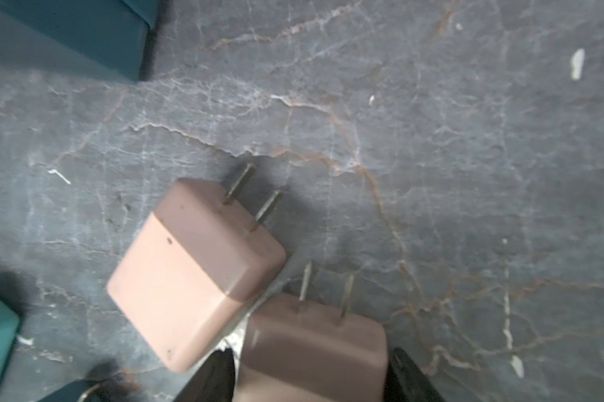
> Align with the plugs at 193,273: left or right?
left
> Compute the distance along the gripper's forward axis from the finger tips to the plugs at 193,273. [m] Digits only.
0.006
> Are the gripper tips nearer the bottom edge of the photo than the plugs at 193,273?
yes
